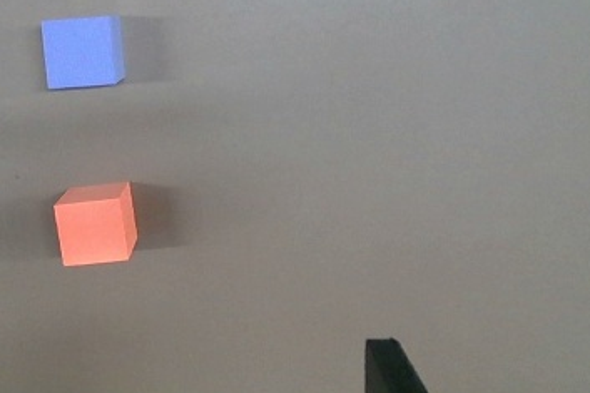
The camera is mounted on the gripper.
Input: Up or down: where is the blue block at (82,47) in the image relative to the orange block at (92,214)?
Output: Up
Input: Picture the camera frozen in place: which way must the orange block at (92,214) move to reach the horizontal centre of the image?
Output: Right
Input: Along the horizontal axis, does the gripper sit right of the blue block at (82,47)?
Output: Yes
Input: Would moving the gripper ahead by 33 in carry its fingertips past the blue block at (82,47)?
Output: Yes
